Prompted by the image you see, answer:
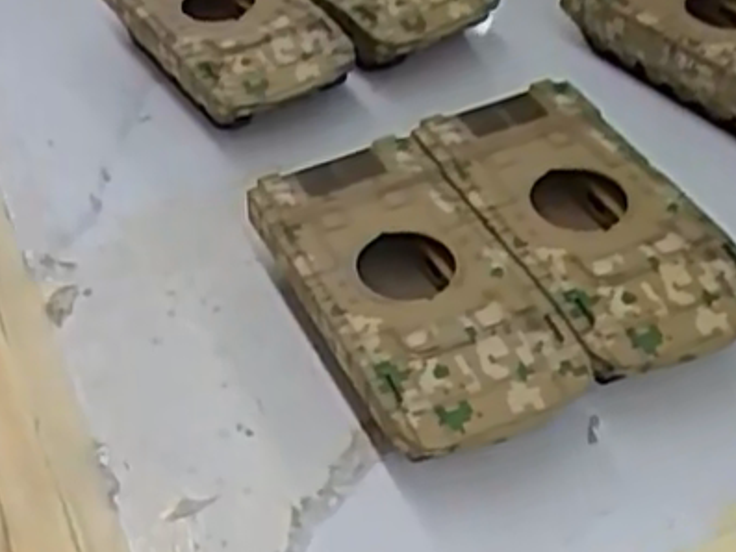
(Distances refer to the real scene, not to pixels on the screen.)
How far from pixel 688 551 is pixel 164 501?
4.63 inches

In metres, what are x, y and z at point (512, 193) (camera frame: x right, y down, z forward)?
(0.037, -0.022, 0.310)

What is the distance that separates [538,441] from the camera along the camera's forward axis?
284 millimetres

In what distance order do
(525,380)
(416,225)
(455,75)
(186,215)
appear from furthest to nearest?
(455,75), (186,215), (416,225), (525,380)

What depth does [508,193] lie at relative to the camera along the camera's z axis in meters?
0.311

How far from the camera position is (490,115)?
33.2 centimetres

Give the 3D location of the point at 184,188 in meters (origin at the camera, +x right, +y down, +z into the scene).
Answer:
(-0.057, -0.027, 0.350)

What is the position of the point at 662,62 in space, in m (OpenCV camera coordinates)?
(0.088, -0.065, 0.365)

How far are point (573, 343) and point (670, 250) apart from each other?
0.127ft

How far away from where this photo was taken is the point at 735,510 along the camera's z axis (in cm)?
27.1

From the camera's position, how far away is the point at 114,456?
10.98 inches

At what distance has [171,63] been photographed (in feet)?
1.210

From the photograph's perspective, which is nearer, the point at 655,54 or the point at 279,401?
the point at 279,401

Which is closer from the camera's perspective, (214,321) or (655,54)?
(214,321)

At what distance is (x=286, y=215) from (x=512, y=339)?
6.9cm

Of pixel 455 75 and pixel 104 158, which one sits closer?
pixel 104 158

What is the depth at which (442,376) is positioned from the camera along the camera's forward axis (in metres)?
0.268

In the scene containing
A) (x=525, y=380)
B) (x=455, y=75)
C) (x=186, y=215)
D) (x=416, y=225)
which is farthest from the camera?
(x=455, y=75)

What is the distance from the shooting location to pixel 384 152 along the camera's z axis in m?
0.321

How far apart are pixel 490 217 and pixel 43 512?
0.135m

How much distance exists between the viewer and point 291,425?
0.288 m

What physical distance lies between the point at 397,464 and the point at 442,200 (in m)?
0.073

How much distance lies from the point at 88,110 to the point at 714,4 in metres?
0.204
